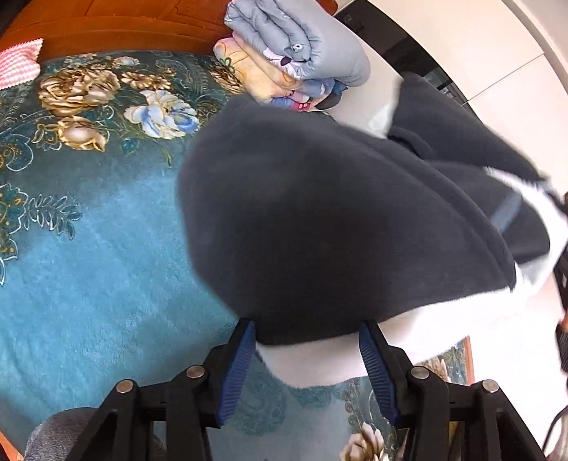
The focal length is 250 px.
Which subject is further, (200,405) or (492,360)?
(492,360)

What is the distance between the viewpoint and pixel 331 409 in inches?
13.63

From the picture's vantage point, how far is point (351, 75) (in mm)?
862

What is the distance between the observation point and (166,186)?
1.305ft

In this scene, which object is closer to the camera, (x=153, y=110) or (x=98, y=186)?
(x=98, y=186)

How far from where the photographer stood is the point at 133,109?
0.43m

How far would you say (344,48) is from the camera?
26.65 inches

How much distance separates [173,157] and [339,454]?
24.24 inches

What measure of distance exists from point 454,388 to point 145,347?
301 millimetres

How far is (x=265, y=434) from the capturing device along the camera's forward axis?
0.843ft

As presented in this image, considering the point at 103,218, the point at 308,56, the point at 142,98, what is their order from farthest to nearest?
the point at 308,56, the point at 142,98, the point at 103,218

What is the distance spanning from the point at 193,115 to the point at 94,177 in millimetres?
326

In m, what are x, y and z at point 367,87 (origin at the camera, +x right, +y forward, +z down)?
(0.517, 1.399, -0.954)

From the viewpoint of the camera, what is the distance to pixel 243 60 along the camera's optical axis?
769 millimetres

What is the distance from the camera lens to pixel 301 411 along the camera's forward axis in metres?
0.31

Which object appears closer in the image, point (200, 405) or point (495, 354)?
point (200, 405)

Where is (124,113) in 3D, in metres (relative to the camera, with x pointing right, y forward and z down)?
(-0.336, 0.408, -0.254)

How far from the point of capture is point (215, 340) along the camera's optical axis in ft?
1.01

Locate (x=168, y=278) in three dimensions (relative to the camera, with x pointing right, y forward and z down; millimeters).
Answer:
(-160, 316, 62)

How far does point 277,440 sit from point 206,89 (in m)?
0.85

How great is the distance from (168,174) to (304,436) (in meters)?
0.49

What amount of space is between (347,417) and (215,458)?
26.0 cm

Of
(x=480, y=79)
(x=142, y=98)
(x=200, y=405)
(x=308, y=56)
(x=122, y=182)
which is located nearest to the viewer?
(x=200, y=405)
